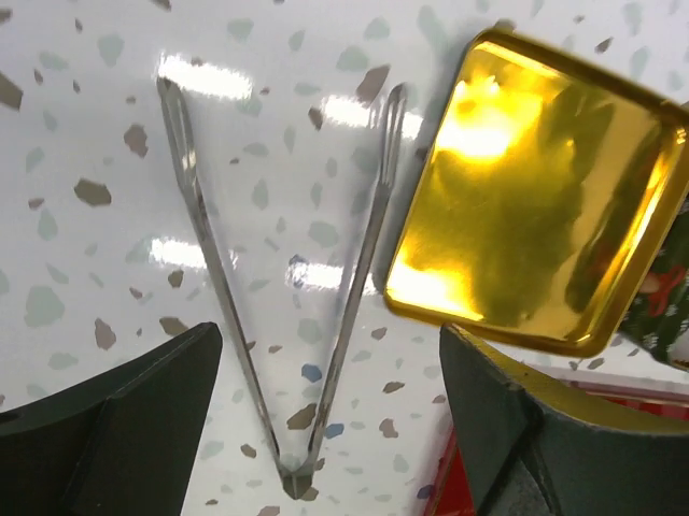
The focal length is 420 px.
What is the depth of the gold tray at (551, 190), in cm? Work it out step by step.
Real size ≈ 18.1 cm
Opposite edges: (496, 339), (596, 67)
Size in pixels = √((596 - 496)² + (339 - 67)²) = 290 px
Distance from the camera = focal length · real size / size in pixels = 420 · 18.1 / 290 = 26.2 cm
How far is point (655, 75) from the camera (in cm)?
26.0
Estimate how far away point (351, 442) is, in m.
0.31
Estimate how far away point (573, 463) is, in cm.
6.2
